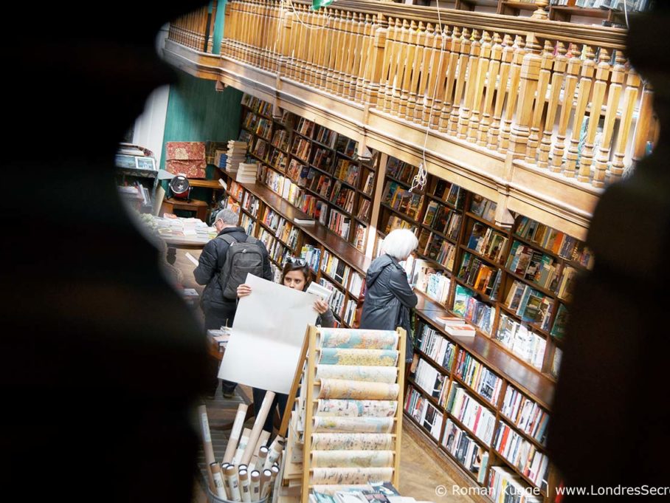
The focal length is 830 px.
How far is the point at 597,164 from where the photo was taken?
459 cm

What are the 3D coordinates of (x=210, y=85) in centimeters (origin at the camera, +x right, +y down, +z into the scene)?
(-225, -300, 1505)

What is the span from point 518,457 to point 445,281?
1.99 m

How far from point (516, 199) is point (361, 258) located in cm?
398

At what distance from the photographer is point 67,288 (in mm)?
302

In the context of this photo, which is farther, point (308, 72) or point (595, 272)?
point (308, 72)

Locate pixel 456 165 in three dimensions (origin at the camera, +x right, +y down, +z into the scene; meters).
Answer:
(0.87, -0.61, 5.92)

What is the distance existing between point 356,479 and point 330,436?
0.95ft

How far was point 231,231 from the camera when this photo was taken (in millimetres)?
6863

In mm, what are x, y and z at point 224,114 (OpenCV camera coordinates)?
(-1905, -2358, 14383)

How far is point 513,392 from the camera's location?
21.4ft

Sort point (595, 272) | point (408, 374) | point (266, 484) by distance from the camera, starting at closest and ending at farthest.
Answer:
1. point (595, 272)
2. point (266, 484)
3. point (408, 374)

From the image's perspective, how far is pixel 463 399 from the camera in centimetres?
715

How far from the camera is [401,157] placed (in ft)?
22.2

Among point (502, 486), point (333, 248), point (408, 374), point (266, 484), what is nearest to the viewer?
point (266, 484)

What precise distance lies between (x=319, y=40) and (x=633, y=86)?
4481 millimetres

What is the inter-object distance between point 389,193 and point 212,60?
426cm

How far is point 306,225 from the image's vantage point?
1053cm

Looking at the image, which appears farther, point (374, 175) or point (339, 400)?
point (374, 175)

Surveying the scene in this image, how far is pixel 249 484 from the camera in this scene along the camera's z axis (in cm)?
451

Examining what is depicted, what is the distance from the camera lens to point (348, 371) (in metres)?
4.82

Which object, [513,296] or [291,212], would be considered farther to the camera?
[291,212]

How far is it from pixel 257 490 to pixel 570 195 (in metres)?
2.43
